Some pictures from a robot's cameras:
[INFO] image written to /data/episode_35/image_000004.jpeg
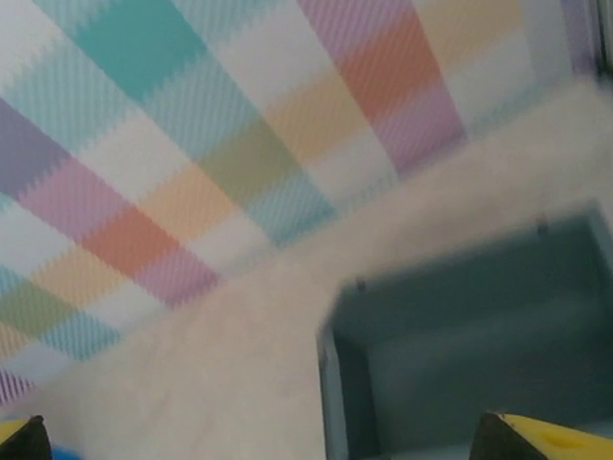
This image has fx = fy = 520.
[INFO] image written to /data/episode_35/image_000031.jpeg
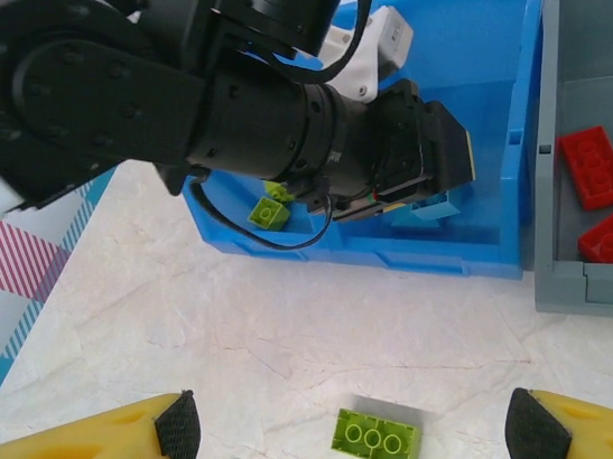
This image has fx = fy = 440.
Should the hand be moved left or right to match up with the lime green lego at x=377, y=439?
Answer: My answer: right.
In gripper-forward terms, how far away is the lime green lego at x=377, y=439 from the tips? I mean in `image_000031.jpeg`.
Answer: About 16.7 centimeters along the axis.
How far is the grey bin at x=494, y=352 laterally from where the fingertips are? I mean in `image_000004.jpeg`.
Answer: 20.7 centimeters right.
